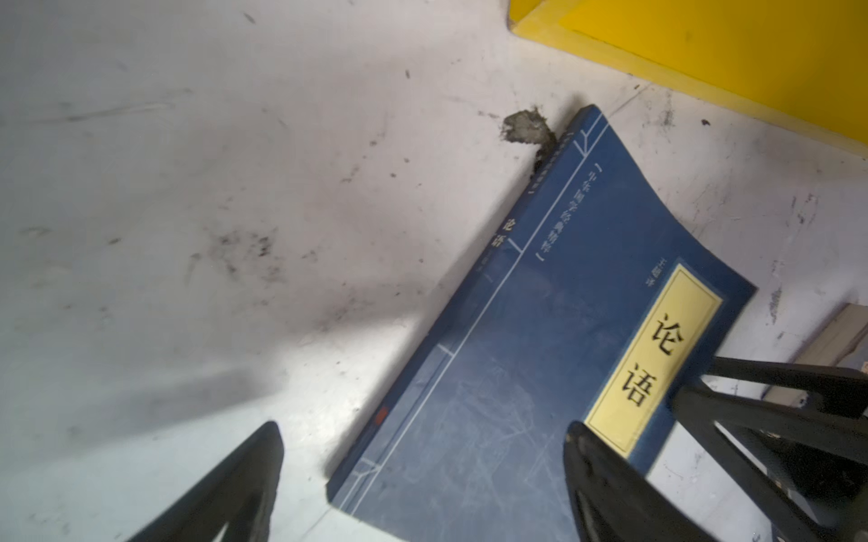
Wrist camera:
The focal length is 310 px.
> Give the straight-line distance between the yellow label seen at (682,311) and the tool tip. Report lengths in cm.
about 15.0 cm
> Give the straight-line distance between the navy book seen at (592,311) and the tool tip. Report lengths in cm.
about 10.0 cm
